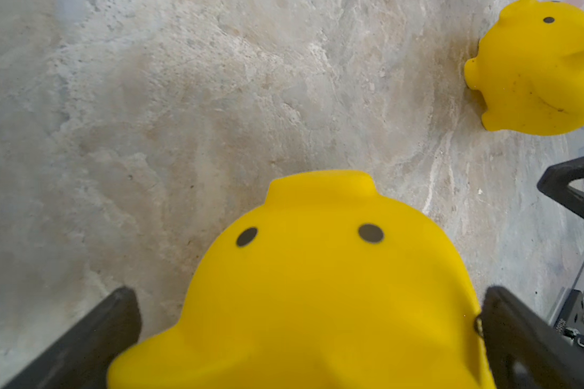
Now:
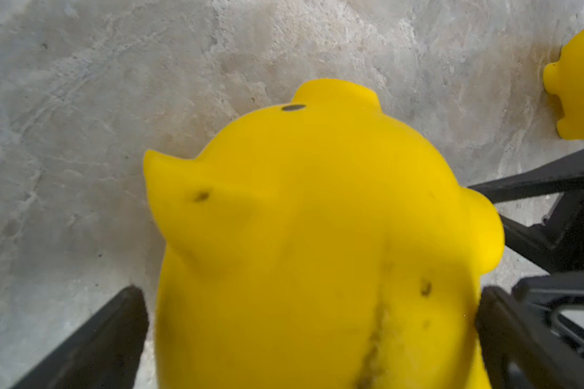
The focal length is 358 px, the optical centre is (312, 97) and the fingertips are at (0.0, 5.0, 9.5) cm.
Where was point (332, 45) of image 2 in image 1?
[230, 88]
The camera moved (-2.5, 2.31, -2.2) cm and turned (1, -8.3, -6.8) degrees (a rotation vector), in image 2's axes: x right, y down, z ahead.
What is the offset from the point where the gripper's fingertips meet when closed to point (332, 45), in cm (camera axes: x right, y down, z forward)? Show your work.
Same point in image 1: (230, 88)
Lens distortion: small
With the camera's turn undone = (230, 88) rotated by (-1, 8.3, 6.8) degrees = (284, 88)
Shift in x = 284 − 332 = -48 px
Pixels from centre = 284 − 312 = -28 px
Depth = (focal length × move right − pixels from centre × move ahead) ÷ shift = (358 × (-2.5) − (-28) × (-2.2)) ÷ (-48) = (-895 − 61.6) ÷ (-48) = -956.6 ÷ (-48) = 19.9 cm
Right of the camera ≈ 1.1 cm
Down from the camera ≈ -2.7 cm
From the fingertips = (right, down, depth) − fingertips = (1.1, -2.7, 19.9) − (0.0, 5.0, 9.5) = (1.1, -7.7, 10.4) cm
Between the fingers? no
